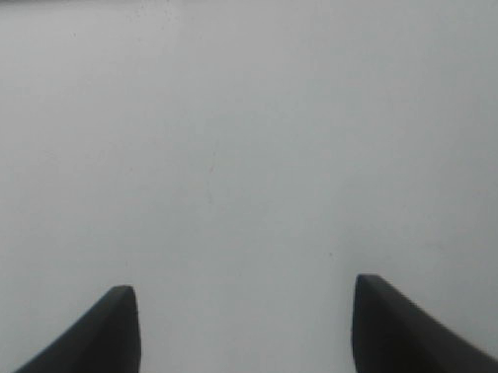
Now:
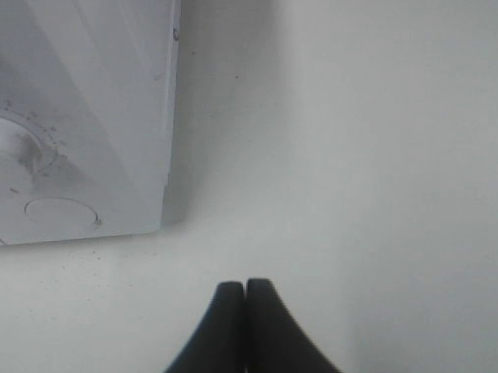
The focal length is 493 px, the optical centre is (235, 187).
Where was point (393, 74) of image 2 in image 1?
out of view
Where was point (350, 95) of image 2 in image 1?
out of view
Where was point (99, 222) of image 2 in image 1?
out of view
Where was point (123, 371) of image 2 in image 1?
[191, 67]
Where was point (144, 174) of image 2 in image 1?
out of view
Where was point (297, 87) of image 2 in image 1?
out of view
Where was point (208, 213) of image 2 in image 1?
out of view
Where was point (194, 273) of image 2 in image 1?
[239, 8]
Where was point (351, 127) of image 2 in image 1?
out of view
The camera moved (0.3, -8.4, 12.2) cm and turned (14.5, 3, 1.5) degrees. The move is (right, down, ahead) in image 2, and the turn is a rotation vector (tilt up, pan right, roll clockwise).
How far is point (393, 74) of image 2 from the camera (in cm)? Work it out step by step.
Same point in image 1: out of view, so can't triangulate
Depth ≈ 34.1 cm
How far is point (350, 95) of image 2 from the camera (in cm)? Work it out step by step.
Same point in image 1: out of view, so can't triangulate
Depth ≈ 33.4 cm
